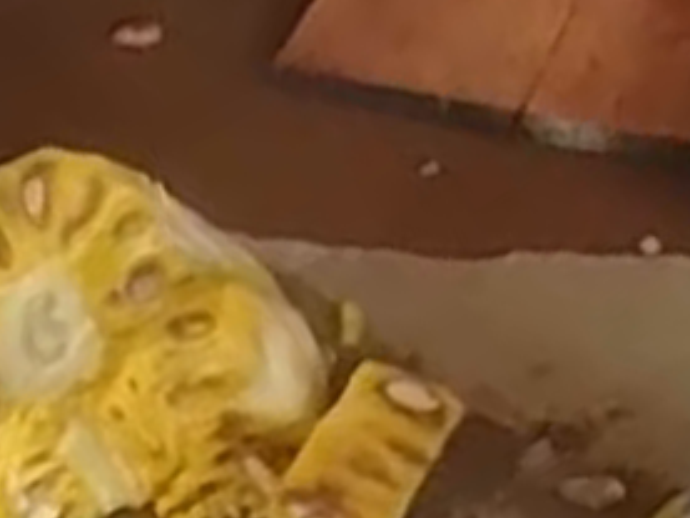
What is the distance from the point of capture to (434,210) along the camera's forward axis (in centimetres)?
101.8

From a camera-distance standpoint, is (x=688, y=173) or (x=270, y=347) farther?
(x=688, y=173)

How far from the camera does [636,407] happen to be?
2.899ft

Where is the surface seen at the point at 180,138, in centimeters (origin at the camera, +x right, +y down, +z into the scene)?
(-9.5, -7.1, 109.3)

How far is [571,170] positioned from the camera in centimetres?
99.9

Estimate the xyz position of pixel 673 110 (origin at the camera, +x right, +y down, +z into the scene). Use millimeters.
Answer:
(179, -81, 997)

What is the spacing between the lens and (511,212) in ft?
3.283

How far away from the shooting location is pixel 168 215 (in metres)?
0.885

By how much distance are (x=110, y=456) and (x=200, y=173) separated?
239 mm

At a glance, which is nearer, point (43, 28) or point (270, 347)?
point (270, 347)

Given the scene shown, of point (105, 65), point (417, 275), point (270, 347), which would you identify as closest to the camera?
point (270, 347)

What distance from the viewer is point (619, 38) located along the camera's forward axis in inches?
41.06

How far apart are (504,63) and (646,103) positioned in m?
0.091

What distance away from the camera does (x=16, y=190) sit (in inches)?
35.61

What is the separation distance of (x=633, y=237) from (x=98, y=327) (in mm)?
289

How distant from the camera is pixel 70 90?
3.739ft

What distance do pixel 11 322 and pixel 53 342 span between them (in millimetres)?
27

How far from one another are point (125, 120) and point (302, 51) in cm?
12.4

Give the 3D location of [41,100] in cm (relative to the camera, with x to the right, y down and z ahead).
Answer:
(-18.3, -9.6, 114.3)

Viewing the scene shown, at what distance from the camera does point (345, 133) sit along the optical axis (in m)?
1.059

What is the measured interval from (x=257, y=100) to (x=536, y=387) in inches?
10.77

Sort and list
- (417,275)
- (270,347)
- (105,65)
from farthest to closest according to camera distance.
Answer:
(105,65) → (417,275) → (270,347)
